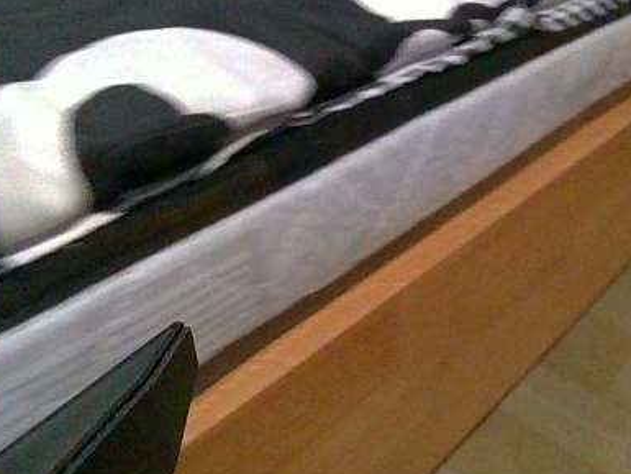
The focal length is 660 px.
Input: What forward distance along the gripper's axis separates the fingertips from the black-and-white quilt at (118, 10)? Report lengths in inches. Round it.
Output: approximately 9 in
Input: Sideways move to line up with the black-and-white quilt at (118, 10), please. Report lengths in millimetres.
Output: left 135 mm
